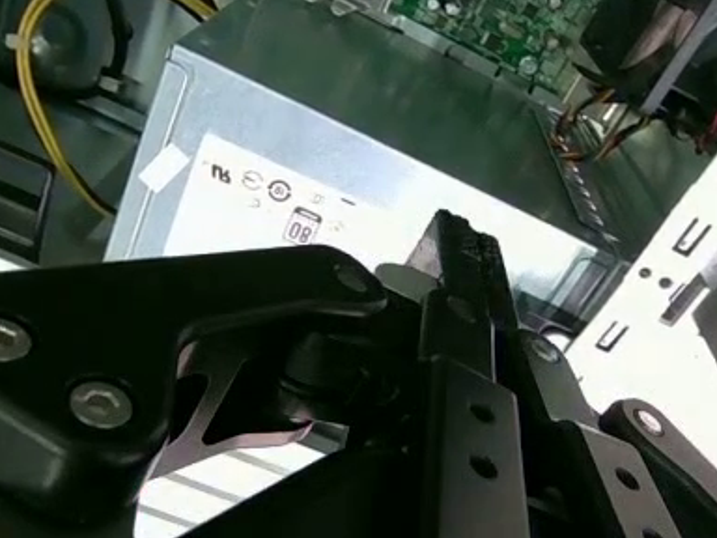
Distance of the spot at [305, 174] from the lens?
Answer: About 21.4 cm from the camera.
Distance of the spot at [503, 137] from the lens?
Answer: About 26.8 cm from the camera.
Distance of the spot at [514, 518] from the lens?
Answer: About 7.5 cm from the camera.
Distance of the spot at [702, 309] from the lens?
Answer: About 40.2 cm from the camera.
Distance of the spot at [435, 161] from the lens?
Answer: About 21.5 cm from the camera.
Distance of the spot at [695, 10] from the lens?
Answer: About 21.2 cm from the camera.
